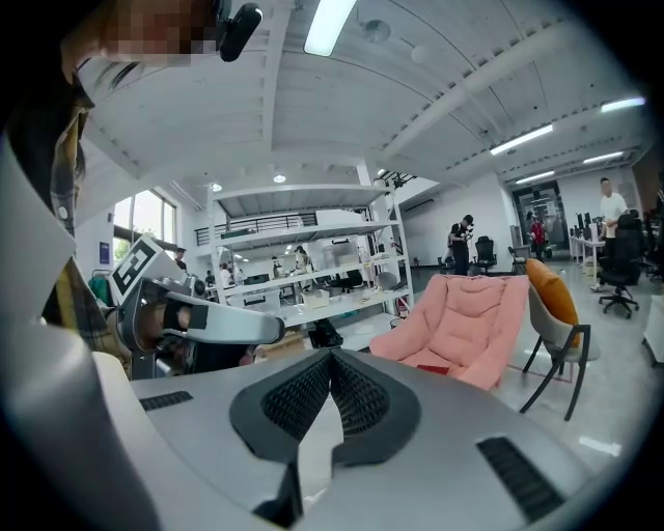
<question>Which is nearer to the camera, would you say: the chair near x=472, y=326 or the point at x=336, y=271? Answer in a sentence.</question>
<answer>The chair near x=472, y=326 is closest.</answer>
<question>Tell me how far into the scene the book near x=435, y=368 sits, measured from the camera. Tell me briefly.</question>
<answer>0.62 metres, roughly.</answer>
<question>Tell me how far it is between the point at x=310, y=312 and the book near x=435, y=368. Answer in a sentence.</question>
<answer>I get 1.17 metres.</answer>
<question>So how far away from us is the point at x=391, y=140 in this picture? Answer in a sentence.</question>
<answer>That's 2.05 metres.</answer>
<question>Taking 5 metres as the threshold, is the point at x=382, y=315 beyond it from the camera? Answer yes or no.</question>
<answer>No.</answer>
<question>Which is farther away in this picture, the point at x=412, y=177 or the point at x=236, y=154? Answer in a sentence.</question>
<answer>The point at x=412, y=177, it's more distant.</answer>
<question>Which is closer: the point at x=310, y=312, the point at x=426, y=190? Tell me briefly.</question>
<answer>Closer: the point at x=310, y=312</answer>
